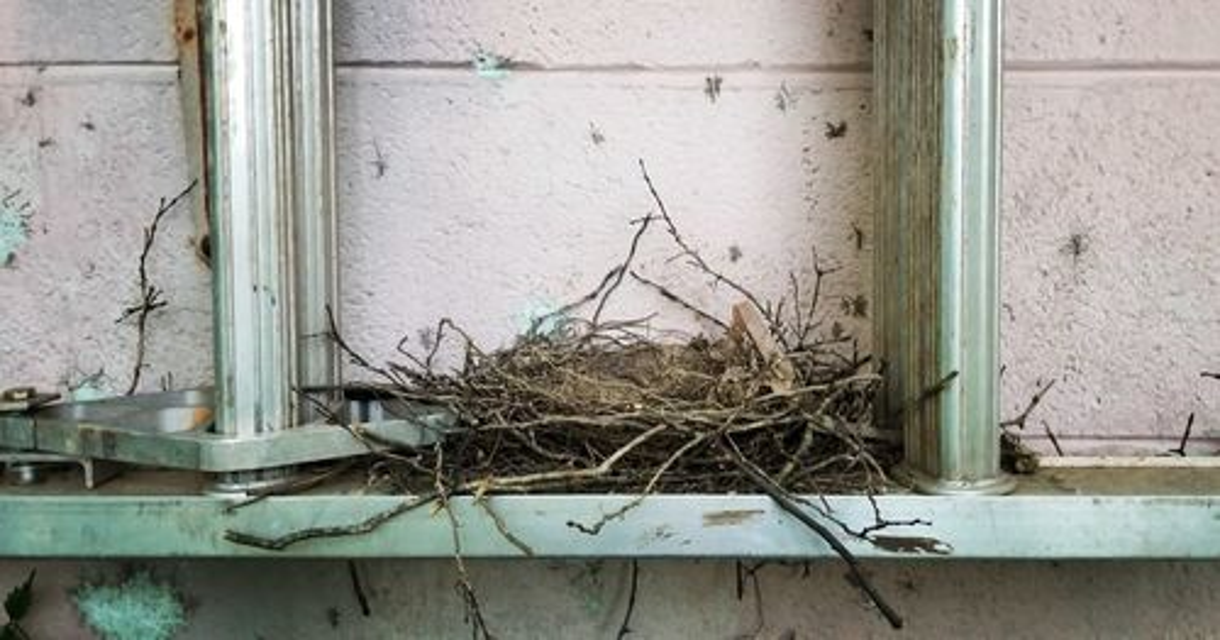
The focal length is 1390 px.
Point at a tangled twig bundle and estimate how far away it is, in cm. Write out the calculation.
Pixel: (640, 409)
Opposite edges: (230, 536), (874, 394)
Size in pixels = sqrt((874 - 230)^2 + (536 - 394)^2) = 659 px
Physical size ≈ 28.3 cm
Depth = focal length * physical size / size in pixels = 1390 * 28.3 / 659 = 59.7 cm
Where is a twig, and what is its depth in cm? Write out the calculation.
Pixel: (147, 287)
Opposite edges: (125, 394), (191, 181)
Size in pixels = sqrt((191 - 125)^2 + (394 - 181)^2) = 223 px
Physical size ≈ 10.6 cm
Depth = focal length * physical size / size in pixels = 1390 * 10.6 / 223 = 66.1 cm
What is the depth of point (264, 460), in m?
0.564
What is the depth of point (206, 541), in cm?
56.8
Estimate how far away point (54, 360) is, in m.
0.668
